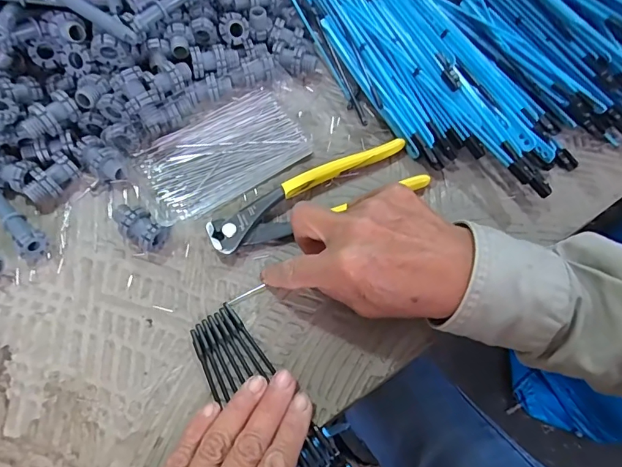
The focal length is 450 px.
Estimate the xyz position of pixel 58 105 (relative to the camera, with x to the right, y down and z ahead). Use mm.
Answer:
(-181, -92, 321)

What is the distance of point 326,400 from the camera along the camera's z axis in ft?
0.916

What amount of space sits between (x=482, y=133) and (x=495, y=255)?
0.127 meters

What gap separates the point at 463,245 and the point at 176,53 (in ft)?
0.864

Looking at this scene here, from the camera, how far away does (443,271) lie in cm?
24.5

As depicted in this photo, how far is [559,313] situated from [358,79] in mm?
235

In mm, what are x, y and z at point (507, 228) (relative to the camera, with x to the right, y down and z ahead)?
(148, -3, 336)

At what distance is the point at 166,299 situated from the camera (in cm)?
30.3

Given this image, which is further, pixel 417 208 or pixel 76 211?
pixel 76 211

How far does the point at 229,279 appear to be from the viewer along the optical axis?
1.021 ft

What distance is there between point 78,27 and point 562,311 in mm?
374

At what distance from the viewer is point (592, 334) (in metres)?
0.245

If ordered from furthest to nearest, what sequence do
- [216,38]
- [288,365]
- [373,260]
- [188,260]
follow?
[216,38] > [188,260] > [288,365] > [373,260]

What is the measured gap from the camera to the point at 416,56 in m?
0.359

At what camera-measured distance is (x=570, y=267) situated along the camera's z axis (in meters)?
0.258

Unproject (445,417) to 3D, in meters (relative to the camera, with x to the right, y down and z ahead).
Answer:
(0.139, 0.190, 0.462)

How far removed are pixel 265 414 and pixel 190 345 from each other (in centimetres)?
6.9

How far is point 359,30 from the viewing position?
37.4 cm

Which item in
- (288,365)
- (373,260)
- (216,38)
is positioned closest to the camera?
(373,260)

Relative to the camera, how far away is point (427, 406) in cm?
46.7

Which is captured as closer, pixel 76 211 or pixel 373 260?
pixel 373 260

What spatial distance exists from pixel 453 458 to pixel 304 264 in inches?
12.26
